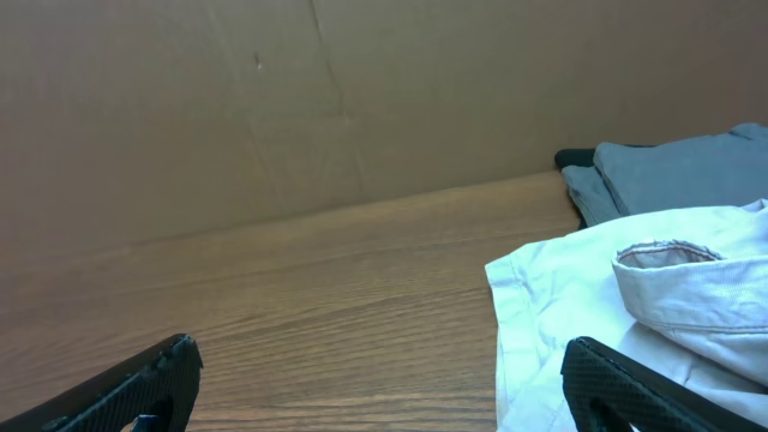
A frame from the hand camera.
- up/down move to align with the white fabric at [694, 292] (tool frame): 2.1 inches down.
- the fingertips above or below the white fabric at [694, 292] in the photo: Below.
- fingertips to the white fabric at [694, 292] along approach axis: 4.0 inches.
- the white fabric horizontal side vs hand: Right.
